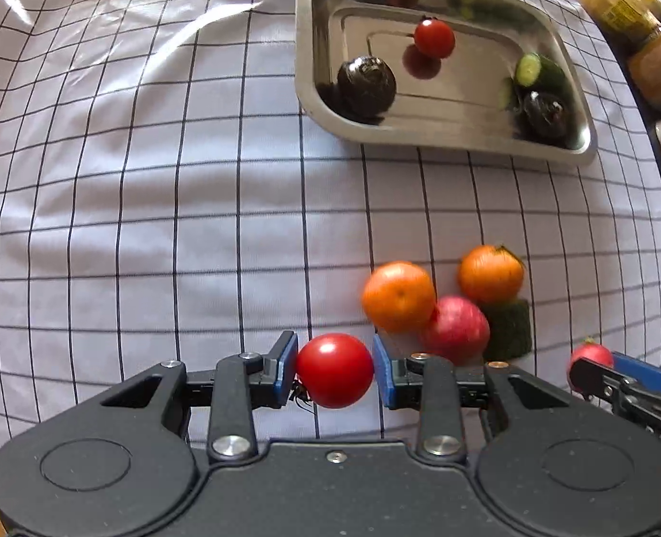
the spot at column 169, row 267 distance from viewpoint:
8.2 inches.
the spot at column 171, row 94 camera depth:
8.7 inches.
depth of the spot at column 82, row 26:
8.5 inches.
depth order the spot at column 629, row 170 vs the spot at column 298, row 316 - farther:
The spot at column 629, row 170.
